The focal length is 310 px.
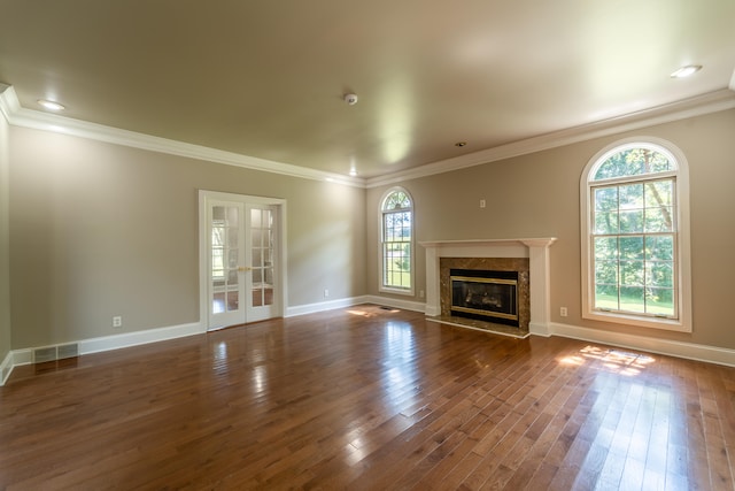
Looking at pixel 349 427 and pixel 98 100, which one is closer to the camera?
pixel 349 427

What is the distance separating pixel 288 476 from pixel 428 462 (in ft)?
2.67

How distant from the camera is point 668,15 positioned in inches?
82.8

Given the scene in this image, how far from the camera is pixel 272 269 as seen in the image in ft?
18.8

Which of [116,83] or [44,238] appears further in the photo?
[44,238]

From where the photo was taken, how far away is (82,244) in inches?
151

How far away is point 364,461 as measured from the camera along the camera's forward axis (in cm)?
188

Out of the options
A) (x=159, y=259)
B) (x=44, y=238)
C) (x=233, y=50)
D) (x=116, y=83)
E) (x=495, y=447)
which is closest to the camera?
(x=495, y=447)

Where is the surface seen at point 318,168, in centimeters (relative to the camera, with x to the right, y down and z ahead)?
(-94, -148, 604)

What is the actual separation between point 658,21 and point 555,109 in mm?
1408

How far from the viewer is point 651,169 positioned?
3.76m

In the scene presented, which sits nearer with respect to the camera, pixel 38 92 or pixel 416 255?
pixel 38 92

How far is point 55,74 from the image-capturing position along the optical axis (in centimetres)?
274

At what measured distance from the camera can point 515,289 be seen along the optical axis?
4.80 m

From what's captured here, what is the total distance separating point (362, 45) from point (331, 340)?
3.44 meters

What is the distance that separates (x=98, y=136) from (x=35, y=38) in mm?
1955

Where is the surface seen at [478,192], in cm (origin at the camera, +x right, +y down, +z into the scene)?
(186, -89, 527)

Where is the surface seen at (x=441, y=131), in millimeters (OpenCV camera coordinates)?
(992, -1522, 4199)

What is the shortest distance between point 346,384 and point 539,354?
2332mm

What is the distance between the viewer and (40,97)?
124 inches

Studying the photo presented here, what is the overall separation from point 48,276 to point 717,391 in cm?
681

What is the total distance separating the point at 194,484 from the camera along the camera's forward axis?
1.71 m

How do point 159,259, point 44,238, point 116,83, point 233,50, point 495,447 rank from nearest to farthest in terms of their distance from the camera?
point 495,447, point 233,50, point 116,83, point 44,238, point 159,259
